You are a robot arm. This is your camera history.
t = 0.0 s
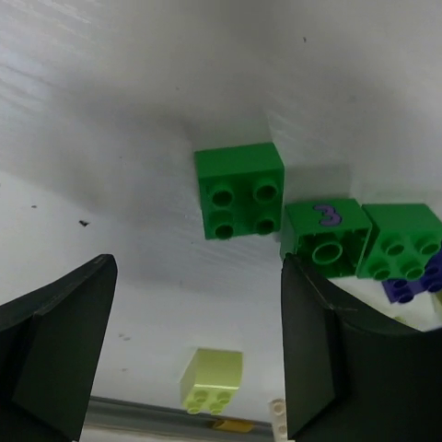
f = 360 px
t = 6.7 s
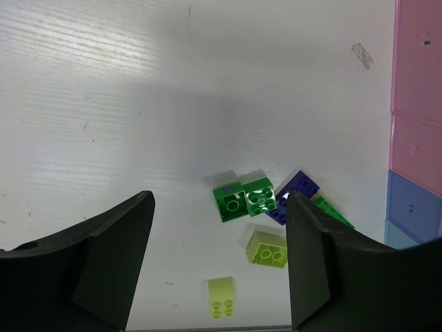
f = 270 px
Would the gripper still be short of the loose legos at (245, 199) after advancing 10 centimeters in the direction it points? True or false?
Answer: false
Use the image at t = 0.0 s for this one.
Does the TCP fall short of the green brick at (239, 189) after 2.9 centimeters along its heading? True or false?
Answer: false
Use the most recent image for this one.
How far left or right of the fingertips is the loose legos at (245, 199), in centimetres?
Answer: 3.1 centimeters to the right
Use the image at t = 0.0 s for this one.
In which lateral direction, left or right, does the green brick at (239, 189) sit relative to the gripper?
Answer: right
